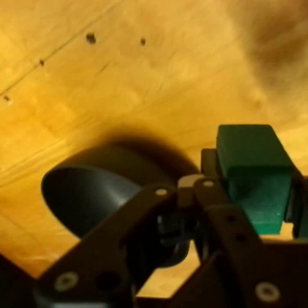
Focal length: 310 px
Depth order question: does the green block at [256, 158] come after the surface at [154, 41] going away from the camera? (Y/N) N.
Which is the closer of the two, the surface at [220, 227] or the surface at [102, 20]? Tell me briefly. That's the surface at [220, 227].
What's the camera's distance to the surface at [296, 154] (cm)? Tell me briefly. The surface at [296, 154] sits about 27.5 cm away.
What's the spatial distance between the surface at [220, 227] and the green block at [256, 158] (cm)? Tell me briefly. Looks like 5.4 cm.
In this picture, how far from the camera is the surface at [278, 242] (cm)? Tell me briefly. Approximately 9.2 cm.
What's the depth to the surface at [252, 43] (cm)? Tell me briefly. Approximately 23.2 cm.
